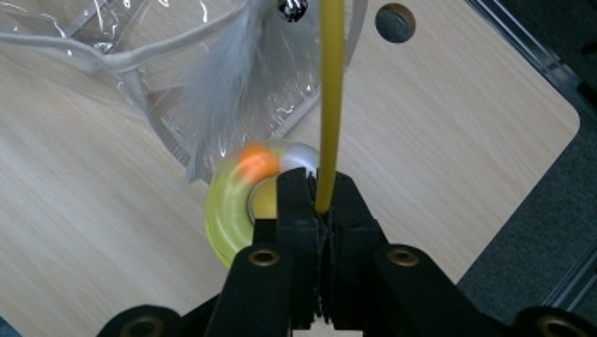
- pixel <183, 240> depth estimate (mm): 377
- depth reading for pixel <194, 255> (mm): 377
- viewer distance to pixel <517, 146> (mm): 450
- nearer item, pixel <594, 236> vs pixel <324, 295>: pixel <324, 295>
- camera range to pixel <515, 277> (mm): 1141
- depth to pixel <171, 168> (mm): 383
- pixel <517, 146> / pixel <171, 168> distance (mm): 396
